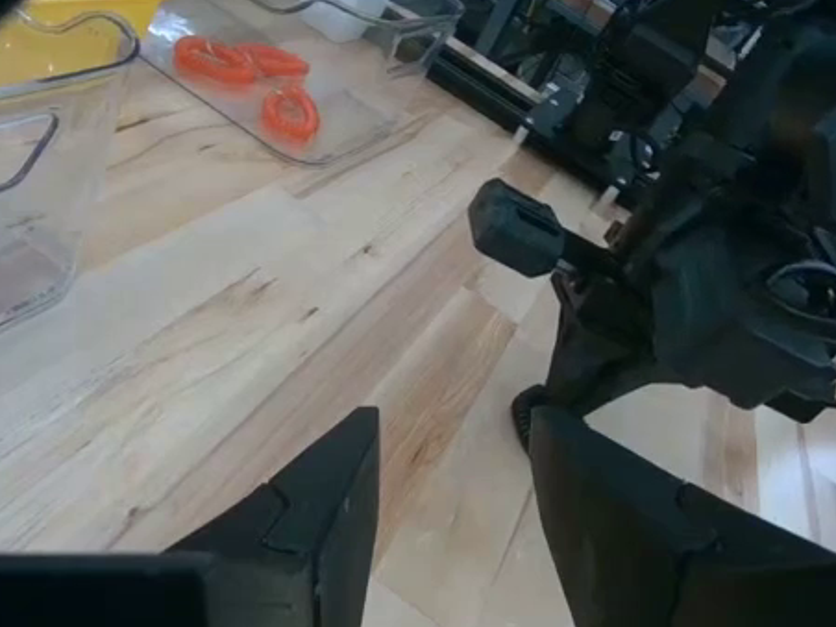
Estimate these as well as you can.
**To push the orange-red spring keychain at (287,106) off the farther of the photo's left and right edges, which side of it do I poke, left or right?
(a) left (b) right**
(a) left

**In a 180-degree rotated copy of this photo, is the gripper to the right of the orange-red spring keychain?
(a) no (b) yes**
(a) no

